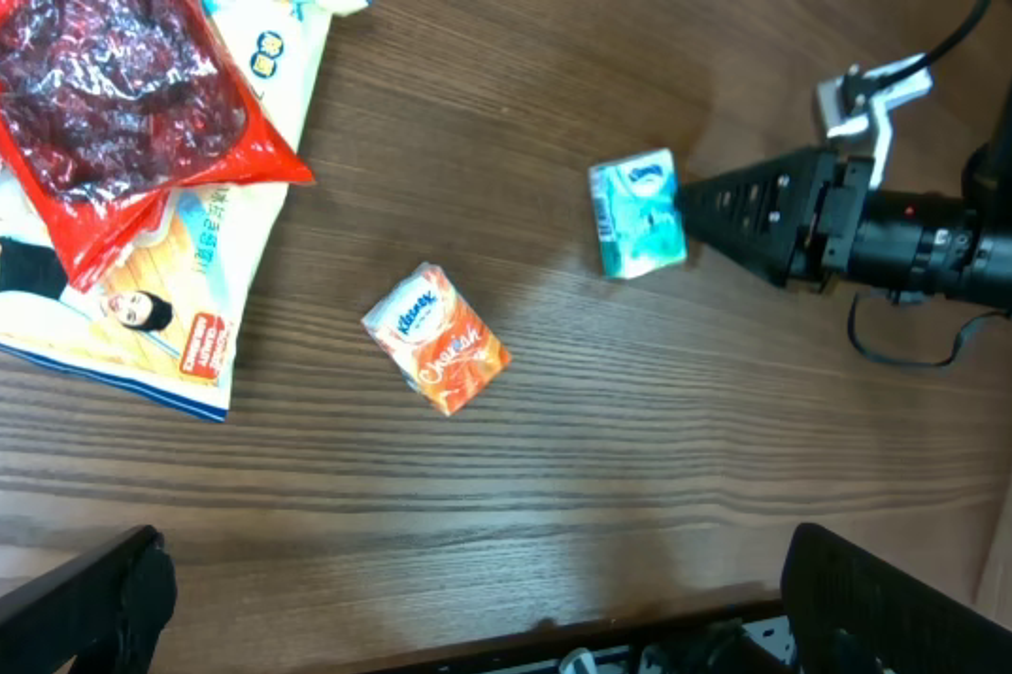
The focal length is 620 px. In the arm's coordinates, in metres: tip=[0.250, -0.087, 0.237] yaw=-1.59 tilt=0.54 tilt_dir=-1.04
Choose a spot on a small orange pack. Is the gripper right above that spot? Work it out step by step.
Small orange pack: at (425, 327)
Going straight down, the gripper lands at: (251, 327)
Error right in the image ~ 0.085 m
Error up in the image ~ -0.001 m
Image right, in the arm's axes = (cos(yaw), sin(yaw)) = (cos(-1.59), sin(-1.59)) = (-0.019, -1.000)
Image up, in the arm's axes = (-sin(yaw), cos(yaw)) = (1.000, -0.019)
Move = error right * image right + error up * image up = 0.085 * (-0.019, -1.000) + (-0.001) * (1.000, -0.019) = (-0.003, -0.085) m
New position = tip + move = (0.250, -0.087) + (-0.003, -0.085) = (0.247, -0.172) m
Distance to move = sqrt((-0.003)**2 + (-0.085)**2) = 0.085 m
Lined up (within 0.02 m)? 0.085 >= 0.02, so no
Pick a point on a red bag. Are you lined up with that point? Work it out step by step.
Red bag: at (97, 84)
Going straight down, the gripper lands at: (251, 327)
Error right in the image ~ -0.056 m
Error up in the image ~ 0.103 m
Image right, in the arm's axes = (cos(yaw), sin(yaw)) = (cos(-1.59), sin(-1.59)) = (-0.019, -1.000)
Image up, in the arm's axes = (-sin(yaw), cos(yaw)) = (1.000, -0.019)
Move = error right * image right + error up * image up = -0.056 * (-0.019, -1.000) + 0.103 * (1.000, -0.019) = (0.104, 0.054) m
New position = tip + move = (0.250, -0.087) + (0.104, 0.054) = (0.354, -0.033) m
Distance to move = sqrt(0.104**2 + 0.054**2) = 0.117 m
Lined up (within 0.02 m)? 0.117 >= 0.02, so no
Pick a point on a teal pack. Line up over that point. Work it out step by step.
Teal pack: at (635, 182)
Going straight down, the gripper lands at: (251, 327)
Error right in the image ~ 0.228 m
Error up in the image ~ 0.080 m
Image right, in the arm's axes = (cos(yaw), sin(yaw)) = (cos(-1.59), sin(-1.59)) = (-0.019, -1.000)
Image up, in the arm's axes = (-sin(yaw), cos(yaw)) = (1.000, -0.019)
Move = error right * image right + error up * image up = 0.228 * (-0.019, -1.000) + 0.080 * (1.000, -0.019) = (0.076, -0.230) m
New position = tip + move = (0.250, -0.087) + (0.076, -0.230) = (0.326, -0.317) m
Distance to move = sqrt(0.076**2 + (-0.230)**2) = 0.242 m
Lined up already (within 0.02 m)? 0.242 >= 0.02, so no
